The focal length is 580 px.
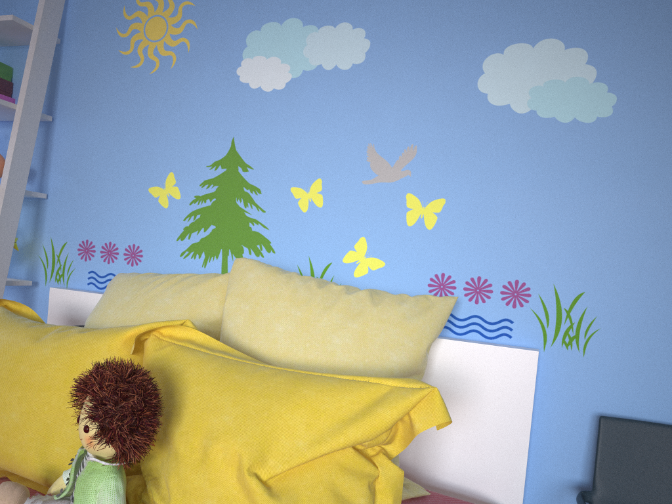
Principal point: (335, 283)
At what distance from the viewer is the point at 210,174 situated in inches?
71.9

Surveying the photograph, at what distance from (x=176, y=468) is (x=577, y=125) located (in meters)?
1.24

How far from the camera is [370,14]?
165cm

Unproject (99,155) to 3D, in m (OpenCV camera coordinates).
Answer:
(-0.80, -0.43, 1.97)

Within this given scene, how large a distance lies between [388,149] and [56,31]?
48.9 inches

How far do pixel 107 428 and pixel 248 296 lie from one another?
56 centimetres

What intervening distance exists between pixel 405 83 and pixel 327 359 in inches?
32.5

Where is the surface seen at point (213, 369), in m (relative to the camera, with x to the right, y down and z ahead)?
(-0.24, 0.16, 1.12)

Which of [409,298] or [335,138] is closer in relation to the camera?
[409,298]

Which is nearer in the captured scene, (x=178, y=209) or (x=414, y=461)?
(x=414, y=461)

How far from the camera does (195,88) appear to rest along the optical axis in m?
1.84

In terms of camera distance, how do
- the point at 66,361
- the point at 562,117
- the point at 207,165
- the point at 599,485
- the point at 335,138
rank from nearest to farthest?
1. the point at 66,361
2. the point at 599,485
3. the point at 562,117
4. the point at 335,138
5. the point at 207,165

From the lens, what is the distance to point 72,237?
201cm

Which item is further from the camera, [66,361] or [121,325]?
[121,325]

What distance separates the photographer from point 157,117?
6.20 feet

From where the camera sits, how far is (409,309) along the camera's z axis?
140 cm

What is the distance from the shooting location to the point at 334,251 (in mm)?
1690

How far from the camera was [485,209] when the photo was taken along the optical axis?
61.0 inches

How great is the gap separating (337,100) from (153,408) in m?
1.07

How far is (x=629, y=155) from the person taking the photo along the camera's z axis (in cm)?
144

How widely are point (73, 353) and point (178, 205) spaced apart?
2.52 feet

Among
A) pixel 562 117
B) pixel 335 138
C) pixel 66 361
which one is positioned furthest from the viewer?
pixel 335 138

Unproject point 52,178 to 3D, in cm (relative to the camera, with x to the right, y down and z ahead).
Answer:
(-99, -37, 204)
